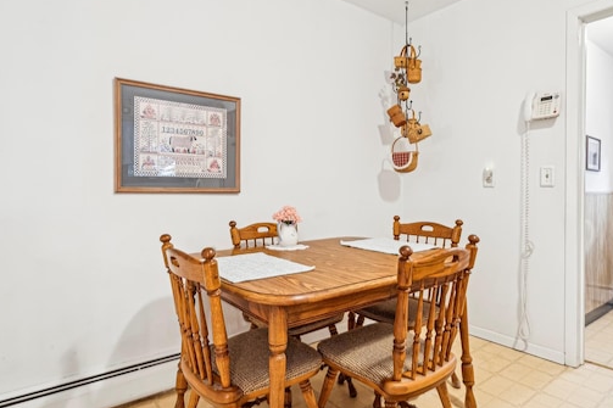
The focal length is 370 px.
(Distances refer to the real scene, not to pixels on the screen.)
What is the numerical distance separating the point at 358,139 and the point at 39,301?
224 centimetres

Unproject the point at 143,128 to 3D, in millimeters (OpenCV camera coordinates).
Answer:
(-839, -385, 1962)

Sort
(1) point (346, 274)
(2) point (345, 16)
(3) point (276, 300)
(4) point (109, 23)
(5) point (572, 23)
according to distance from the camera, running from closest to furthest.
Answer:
(3) point (276, 300)
(1) point (346, 274)
(4) point (109, 23)
(5) point (572, 23)
(2) point (345, 16)

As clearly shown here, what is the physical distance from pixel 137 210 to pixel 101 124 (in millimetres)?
443

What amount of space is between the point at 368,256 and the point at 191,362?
36.6 inches

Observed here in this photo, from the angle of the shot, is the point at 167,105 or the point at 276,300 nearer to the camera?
the point at 276,300

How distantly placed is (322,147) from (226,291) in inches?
60.6

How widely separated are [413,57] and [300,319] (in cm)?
223

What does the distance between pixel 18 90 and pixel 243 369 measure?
1.53m

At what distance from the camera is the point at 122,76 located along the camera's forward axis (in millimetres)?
1915

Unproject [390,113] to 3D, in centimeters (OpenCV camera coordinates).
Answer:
(65, -69, 287)

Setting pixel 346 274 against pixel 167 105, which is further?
pixel 167 105

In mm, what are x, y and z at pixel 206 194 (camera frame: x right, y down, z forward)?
(-575, -53, 2173)

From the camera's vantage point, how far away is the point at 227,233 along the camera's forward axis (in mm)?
2241

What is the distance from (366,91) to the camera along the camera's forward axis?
297 cm

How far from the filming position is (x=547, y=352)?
2310 millimetres

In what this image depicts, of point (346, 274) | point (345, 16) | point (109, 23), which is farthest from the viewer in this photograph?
point (345, 16)

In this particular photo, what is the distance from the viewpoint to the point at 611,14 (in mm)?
2127

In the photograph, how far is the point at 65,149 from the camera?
5.82 feet

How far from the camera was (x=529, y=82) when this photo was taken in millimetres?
2412

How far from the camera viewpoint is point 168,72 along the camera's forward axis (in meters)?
2.05

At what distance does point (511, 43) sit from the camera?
8.24 feet

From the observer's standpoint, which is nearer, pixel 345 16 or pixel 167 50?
pixel 167 50
